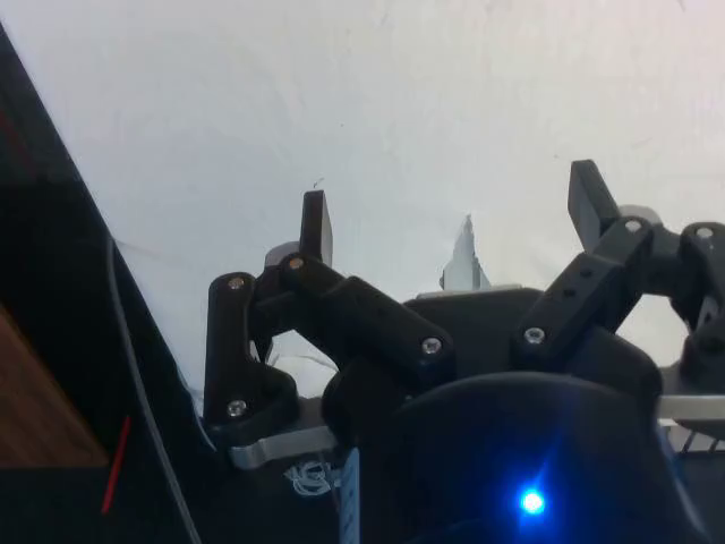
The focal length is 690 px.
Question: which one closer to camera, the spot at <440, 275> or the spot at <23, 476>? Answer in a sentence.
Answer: It looks like the spot at <440, 275> is nearer.

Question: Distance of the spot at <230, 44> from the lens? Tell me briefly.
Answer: Depth: 22.2 inches.

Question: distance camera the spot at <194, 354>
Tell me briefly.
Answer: 35.1 inches or so.

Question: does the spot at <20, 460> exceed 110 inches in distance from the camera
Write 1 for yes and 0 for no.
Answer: 0

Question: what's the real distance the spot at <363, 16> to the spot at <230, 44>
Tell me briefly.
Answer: roughly 4.4 inches

